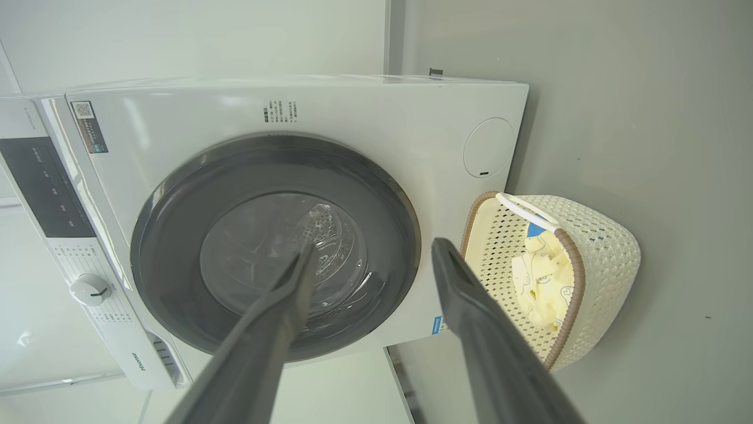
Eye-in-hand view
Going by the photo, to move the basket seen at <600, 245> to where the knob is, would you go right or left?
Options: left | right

left

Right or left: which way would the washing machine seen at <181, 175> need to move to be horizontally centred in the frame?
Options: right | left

right

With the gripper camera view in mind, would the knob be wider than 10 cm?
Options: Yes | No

No

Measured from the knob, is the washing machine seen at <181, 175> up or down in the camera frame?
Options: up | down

up

